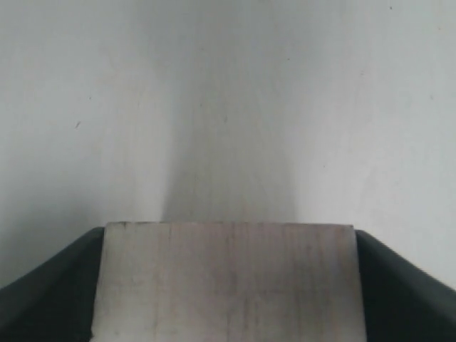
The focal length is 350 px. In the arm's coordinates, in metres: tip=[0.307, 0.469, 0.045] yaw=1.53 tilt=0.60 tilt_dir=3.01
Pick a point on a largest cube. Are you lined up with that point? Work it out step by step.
Largest cube: pixel (228, 285)
Going straight down, the gripper lands at: (225, 250)
Gap right in the image: about -0.002 m
Gap up in the image: about -0.009 m
Image right, in the arm's axes = (cos(yaw), sin(yaw)) = (cos(1.53), sin(1.53)) = (0.041, 0.999)
Image up, in the arm's axes = (-sin(yaw), cos(yaw)) = (-0.999, 0.041)
Move = gap right * image right + gap up * image up = -0.002 * (0.041, 0.999) + (-0.009) * (-0.999, 0.041) = (0.009, -0.002) m
Target = tip + move = (0.307, 0.469) + (0.009, -0.002) = (0.316, 0.467) m
Length of the move = sqrt(0.009^2 + (-0.002)^2) = 0.009 m
Lined up (within 0.02 m)? 0.009 < 0.02, so yes
